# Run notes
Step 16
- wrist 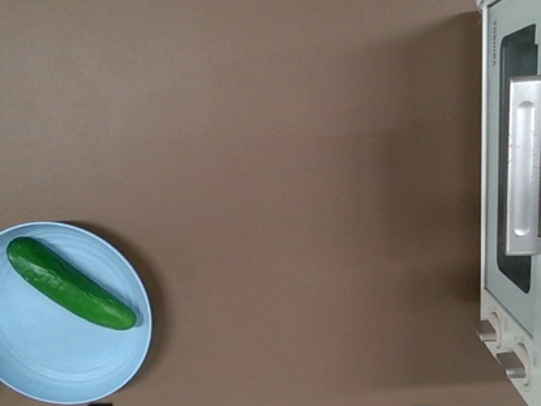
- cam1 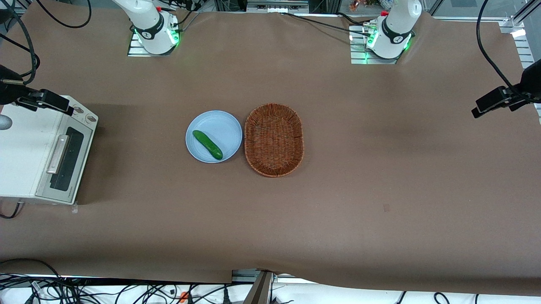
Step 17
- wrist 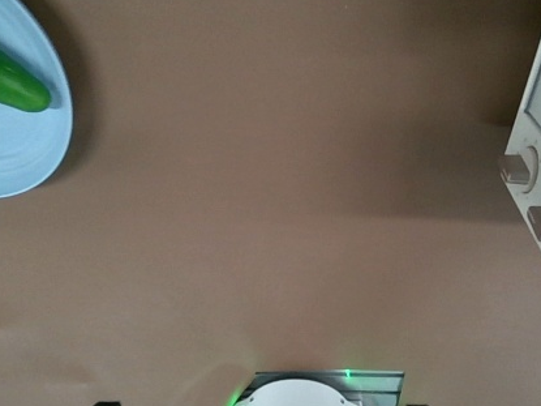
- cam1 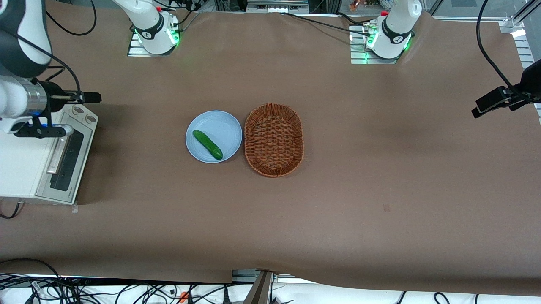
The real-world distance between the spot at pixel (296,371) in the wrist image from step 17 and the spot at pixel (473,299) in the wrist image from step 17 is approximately 251 mm.
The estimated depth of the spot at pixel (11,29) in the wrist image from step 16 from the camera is 568 mm.
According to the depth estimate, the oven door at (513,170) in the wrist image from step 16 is 365 mm from the camera.
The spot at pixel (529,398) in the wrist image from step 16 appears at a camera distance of 409 mm.
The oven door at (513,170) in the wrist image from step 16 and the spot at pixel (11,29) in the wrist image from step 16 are 528 mm apart.
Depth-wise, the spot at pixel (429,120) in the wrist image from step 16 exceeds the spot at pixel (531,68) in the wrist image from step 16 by 155 mm.
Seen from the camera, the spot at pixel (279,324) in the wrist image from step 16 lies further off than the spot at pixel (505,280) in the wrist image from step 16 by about 135 mm.
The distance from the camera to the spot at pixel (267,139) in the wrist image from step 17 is 478 mm.
